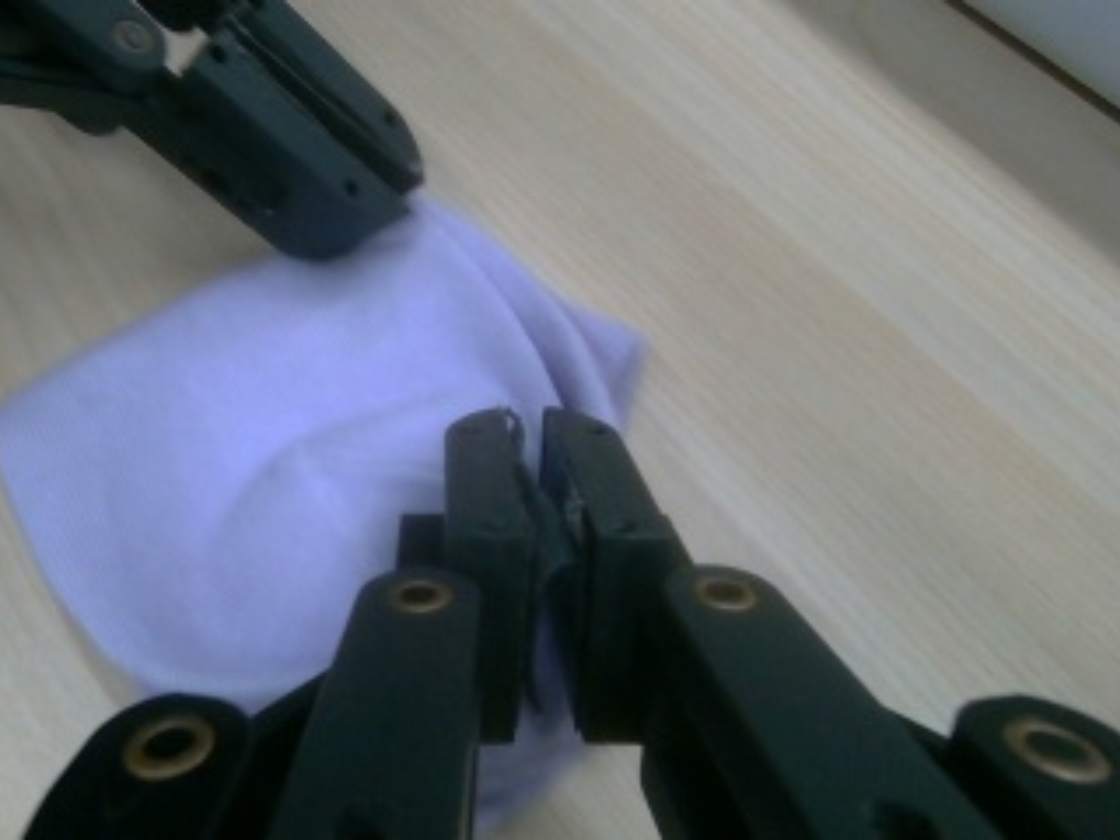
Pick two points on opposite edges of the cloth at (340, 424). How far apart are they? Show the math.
Real size ~ 8.9 cm
Opposite edges: (60, 600), (549, 294)
Apparent size = sqrt((549 - 60)**2 + (600 - 294)**2) = 577 px
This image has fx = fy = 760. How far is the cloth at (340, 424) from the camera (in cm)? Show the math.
Distance = focal length * real size / apparent size = 760 * 8.9 / 577 = 11.7 cm
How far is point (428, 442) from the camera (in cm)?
10.9
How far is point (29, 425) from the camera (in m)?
0.128
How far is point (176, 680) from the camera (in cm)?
9.6
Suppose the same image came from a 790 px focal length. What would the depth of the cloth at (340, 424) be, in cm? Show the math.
Distance = focal length * real size / apparent size = 790 * 8.9 / 577 = 12.2 cm
